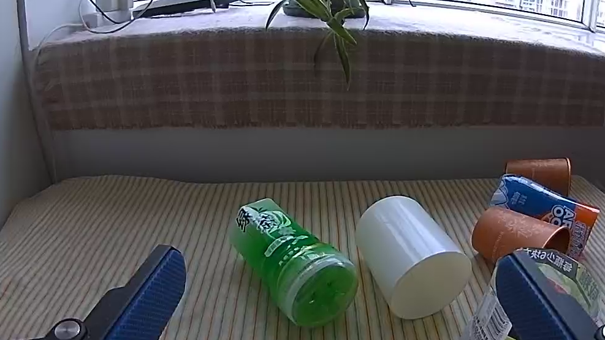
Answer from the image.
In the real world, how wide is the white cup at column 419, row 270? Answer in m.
Around 0.068 metres, I'd say.

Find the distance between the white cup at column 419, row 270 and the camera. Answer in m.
Maybe 0.265 metres.

